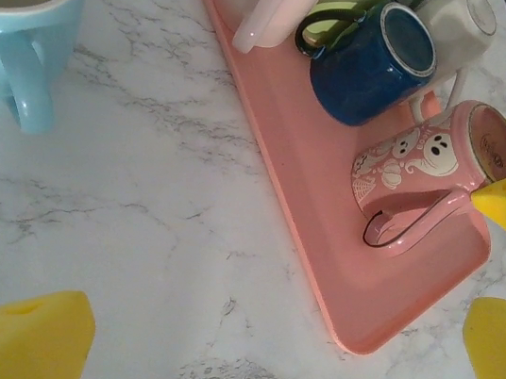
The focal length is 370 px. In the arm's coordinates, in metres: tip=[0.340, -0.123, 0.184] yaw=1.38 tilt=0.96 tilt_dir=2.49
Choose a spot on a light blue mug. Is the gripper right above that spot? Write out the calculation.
Light blue mug: pixel (17, 32)
Going straight down, the gripper lands at: (136, 313)
Gap right in the picture: about -0.081 m
Gap up in the picture: about 0.110 m
Picture right, in the arm's axes = (cos(yaw), sin(yaw)) = (cos(1.38), sin(1.38)) = (0.190, 0.982)
Picture up, in the arm's axes = (-sin(yaw), cos(yaw)) = (-0.982, 0.190)
Move = gap right * picture right + gap up * picture up = -0.081 * (0.190, 0.982) + 0.110 * (-0.982, 0.190) = (-0.123, -0.059) m
Goal = tip + move = (0.340, -0.123) + (-0.123, -0.059) = (0.217, -0.182) m
Distance to move = sqrt((-0.123)^2 + (-0.059)^2) = 0.136 m
Lined up (within 0.02 m)? 0.136 >= 0.02, so no
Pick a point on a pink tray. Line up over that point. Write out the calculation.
Pink tray: pixel (286, 144)
Going straight down, the gripper lands at: (136, 313)
Gap right in the picture: about 0.108 m
Gap up in the picture: about 0.145 m
Picture right, in the arm's axes = (cos(yaw), sin(yaw)) = (cos(1.38), sin(1.38)) = (0.190, 0.982)
Picture up, in the arm's axes = (-sin(yaw), cos(yaw)) = (-0.982, 0.190)
Move = gap right * picture right + gap up * picture up = 0.108 * (0.190, 0.982) + 0.145 * (-0.982, 0.190) = (-0.122, 0.134) m
Goal = tip + move = (0.340, -0.123) + (-0.122, 0.134) = (0.218, 0.011) m
Distance to move = sqrt((-0.122)^2 + 0.134^2) = 0.181 m
Lined up before moving (within 0.02 m)? 0.181 >= 0.02, so no
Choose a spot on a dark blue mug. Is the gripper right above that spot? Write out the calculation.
Dark blue mug: pixel (371, 65)
Going straight down, the gripper lands at: (136, 313)
Gap right in the picture: about 0.149 m
Gap up in the picture: about 0.201 m
Picture right, in the arm's axes = (cos(yaw), sin(yaw)) = (cos(1.38), sin(1.38)) = (0.190, 0.982)
Picture up, in the arm's axes = (-sin(yaw), cos(yaw)) = (-0.982, 0.190)
Move = gap right * picture right + gap up * picture up = 0.149 * (0.190, 0.982) + 0.201 * (-0.982, 0.190) = (-0.169, 0.185) m
Goal = tip + move = (0.340, -0.123) + (-0.169, 0.185) = (0.171, 0.062) m
Distance to move = sqrt((-0.169)^2 + 0.185^2) = 0.251 m
Lined up (within 0.02 m)? 0.251 >= 0.02, so no
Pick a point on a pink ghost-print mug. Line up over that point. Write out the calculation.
Pink ghost-print mug: pixel (418, 168)
Going straight down, the gripper lands at: (136, 313)
Gap right in the picture: about 0.186 m
Gap up in the picture: about 0.114 m
Picture right, in the arm's axes = (cos(yaw), sin(yaw)) = (cos(1.38), sin(1.38)) = (0.190, 0.982)
Picture up, in the arm's axes = (-sin(yaw), cos(yaw)) = (-0.982, 0.190)
Move = gap right * picture right + gap up * picture up = 0.186 * (0.190, 0.982) + 0.114 * (-0.982, 0.190) = (-0.077, 0.204) m
Goal = tip + move = (0.340, -0.123) + (-0.077, 0.204) = (0.263, 0.081) m
Distance to move = sqrt((-0.077)^2 + 0.204^2) = 0.218 m
Lined up before moving (within 0.02 m)? 0.218 >= 0.02, so no
